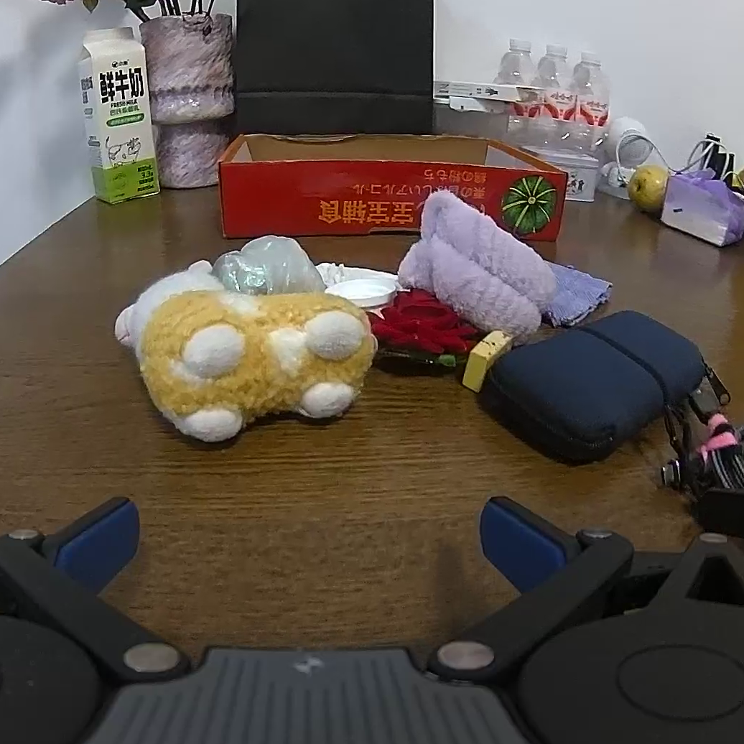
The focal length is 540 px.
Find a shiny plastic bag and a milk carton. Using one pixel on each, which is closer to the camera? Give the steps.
Shiny plastic bag: pixel (271, 265), depth ≈ 28.1 cm
Milk carton: pixel (115, 96), depth ≈ 57.6 cm
Depths: 28.1 < 57.6
Answer: shiny plastic bag
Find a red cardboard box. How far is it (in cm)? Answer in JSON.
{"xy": [363, 184], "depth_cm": 44.8}
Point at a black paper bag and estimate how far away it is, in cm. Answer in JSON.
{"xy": [335, 31], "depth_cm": 58.3}
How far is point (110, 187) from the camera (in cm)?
62.7
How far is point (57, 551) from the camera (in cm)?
9.7
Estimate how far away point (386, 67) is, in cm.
60.2
